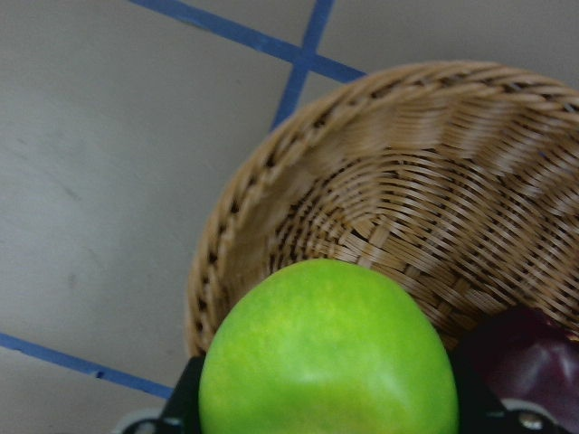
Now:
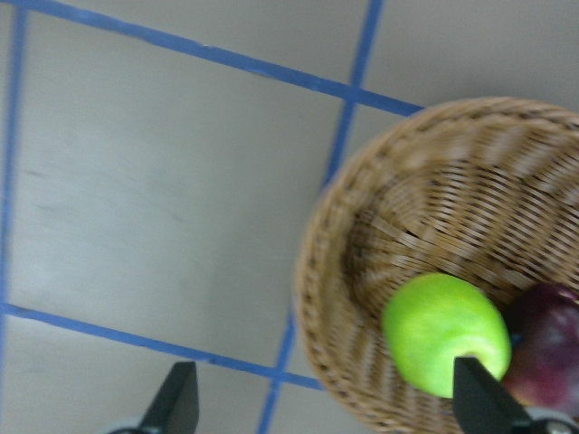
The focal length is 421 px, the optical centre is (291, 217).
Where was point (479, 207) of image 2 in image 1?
[447, 210]
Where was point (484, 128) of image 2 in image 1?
[459, 104]
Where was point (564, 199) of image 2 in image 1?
[552, 208]
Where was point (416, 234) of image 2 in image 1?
[365, 237]
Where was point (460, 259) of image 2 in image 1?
[417, 273]
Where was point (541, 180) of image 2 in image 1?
[525, 181]
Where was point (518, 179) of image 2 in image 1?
[498, 179]
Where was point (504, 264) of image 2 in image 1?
[470, 282]
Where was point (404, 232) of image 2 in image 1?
[350, 233]
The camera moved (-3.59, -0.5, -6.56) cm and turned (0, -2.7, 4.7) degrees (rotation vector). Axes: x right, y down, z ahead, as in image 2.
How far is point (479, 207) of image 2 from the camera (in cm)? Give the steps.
In image 1: (447, 210)
Lens distortion: small
Corrected for the turn = (447, 210) rotated by (0, 2.7, -4.7) degrees = (469, 196)
Disparity in y = 196 − 207 = -11 px
Pixels from centre = 196 − 217 = -21 px
Depth = (focal length × move down − pixels from centre × move ahead) ÷ disparity = (421 × (-0.5) − (-21) × (-6.56)) ÷ (-11) = (-210.5 − 137.76) ÷ (-11) = -348.26 ÷ (-11) = 31.7 cm
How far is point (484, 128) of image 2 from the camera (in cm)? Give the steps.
In image 1: (459, 104)
Lens distortion: small
Corrected for the turn = (459, 104) rotated by (0, 2.7, -4.7) degrees = (472, 87)
Disparity in y = 87 − 128 = -41 px
Pixels from centre = 87 − 217 = -130 px
Depth = (focal length × move down − pixels from centre × move ahead) ÷ disparity = (421 × (-0.5) − (-130) × (-6.56)) ÷ (-41) = (-210.5 − 852.8) ÷ (-41) = -1063.3 ÷ (-41) = 25.9 cm
